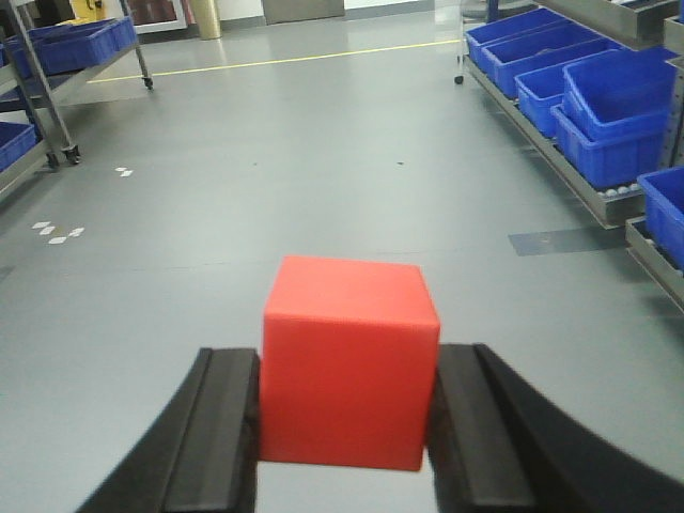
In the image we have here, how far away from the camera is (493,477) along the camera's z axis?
8.6cm

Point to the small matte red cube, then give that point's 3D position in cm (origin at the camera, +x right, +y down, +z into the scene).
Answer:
(348, 362), at (0.2, 2.5, 10.4)

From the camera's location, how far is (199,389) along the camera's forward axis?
103 mm

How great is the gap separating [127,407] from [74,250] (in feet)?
3.136

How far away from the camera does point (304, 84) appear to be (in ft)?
11.658

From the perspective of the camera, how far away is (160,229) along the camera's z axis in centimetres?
217.7

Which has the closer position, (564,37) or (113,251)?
(113,251)

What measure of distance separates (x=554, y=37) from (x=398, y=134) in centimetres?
83.3

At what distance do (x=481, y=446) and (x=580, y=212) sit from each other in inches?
78.41

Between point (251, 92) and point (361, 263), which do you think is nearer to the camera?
point (361, 263)

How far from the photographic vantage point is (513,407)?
9.3 centimetres

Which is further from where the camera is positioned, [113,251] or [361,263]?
[113,251]

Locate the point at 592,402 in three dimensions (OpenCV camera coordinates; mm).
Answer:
(594, 386, 1243)

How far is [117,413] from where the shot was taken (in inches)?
55.18

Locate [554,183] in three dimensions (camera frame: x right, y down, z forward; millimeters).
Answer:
(846, -213, 2083)

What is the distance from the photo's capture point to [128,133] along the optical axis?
3.211m

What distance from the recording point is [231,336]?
1.586m

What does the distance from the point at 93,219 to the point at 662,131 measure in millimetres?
2161
